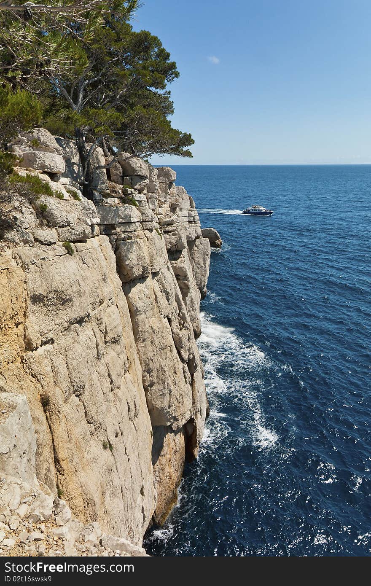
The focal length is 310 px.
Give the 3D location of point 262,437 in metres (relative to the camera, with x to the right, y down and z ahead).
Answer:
(7.67, 14.31, 31.09)

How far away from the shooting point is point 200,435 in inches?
1198

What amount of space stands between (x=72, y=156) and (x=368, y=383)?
126 feet

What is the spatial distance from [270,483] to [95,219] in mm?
25688

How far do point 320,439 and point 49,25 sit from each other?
36889 mm

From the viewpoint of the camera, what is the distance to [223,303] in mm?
56656

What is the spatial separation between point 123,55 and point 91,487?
30.6 m

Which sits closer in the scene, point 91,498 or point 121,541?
point 121,541

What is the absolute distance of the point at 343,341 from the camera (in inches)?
1747

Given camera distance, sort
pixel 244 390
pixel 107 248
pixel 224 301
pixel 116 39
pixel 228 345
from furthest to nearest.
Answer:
pixel 224 301 > pixel 228 345 > pixel 244 390 > pixel 116 39 > pixel 107 248

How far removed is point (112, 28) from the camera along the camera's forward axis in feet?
80.9

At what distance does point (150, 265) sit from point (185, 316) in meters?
6.90

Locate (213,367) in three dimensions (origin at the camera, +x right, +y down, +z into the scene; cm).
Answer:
(362, 960, 4047)

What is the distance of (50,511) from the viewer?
10.5m

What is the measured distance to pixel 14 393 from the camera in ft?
39.6

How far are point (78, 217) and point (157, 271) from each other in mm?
9369

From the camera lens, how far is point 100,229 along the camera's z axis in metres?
20.8

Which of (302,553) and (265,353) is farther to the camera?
(265,353)

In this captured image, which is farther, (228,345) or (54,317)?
(228,345)

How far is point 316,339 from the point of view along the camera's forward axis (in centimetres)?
4512

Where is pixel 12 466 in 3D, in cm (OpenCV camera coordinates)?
(-576, 576, 1045)

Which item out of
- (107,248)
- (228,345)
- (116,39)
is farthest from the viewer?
(228,345)

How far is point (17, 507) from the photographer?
9.96 m
